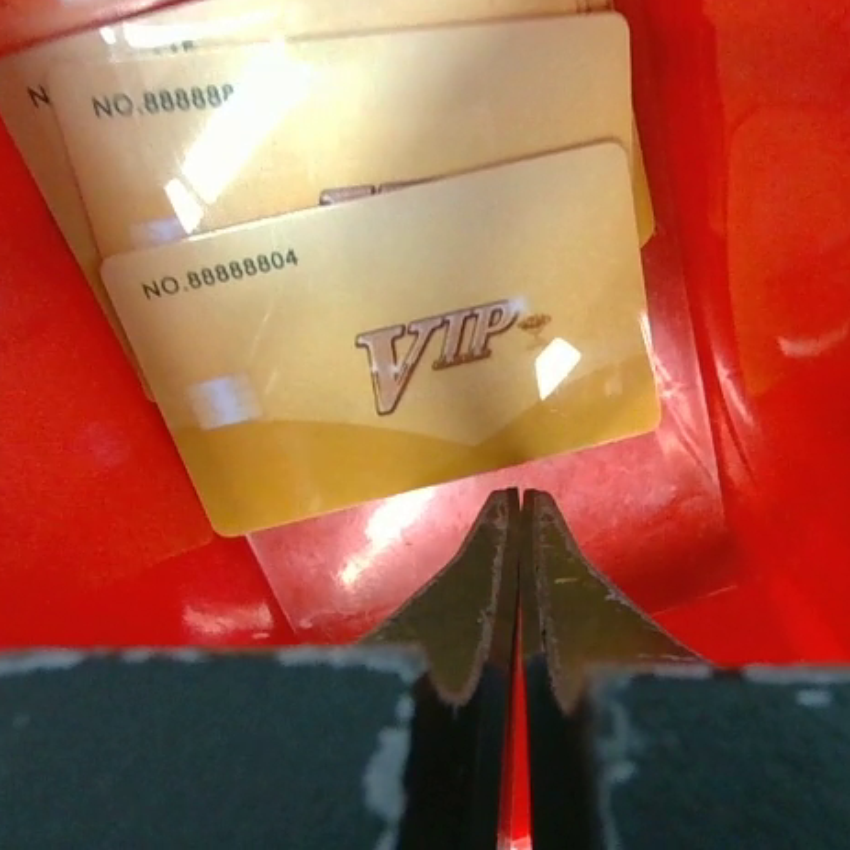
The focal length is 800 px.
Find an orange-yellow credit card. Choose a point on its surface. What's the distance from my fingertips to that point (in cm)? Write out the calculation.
Where the fingertips would meet: at (521, 511), depth: about 14.9 cm
Orange-yellow credit card: at (391, 340), depth: about 13.4 cm
Forward = object depth - fingertip depth = 13.4 - 14.9 = -1.5 cm
Right of the fingertips: about -2.2 cm
Down from the fingertips: about -3.0 cm
Total distance = sqrt(forward^2 + right^2 + down^2) = sqrt((-1.5)^2 + (-2.2)^2 + (-3.0)^2) = 4.0 cm
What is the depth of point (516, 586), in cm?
10.3
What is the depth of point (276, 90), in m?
0.11
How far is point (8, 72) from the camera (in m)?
0.11
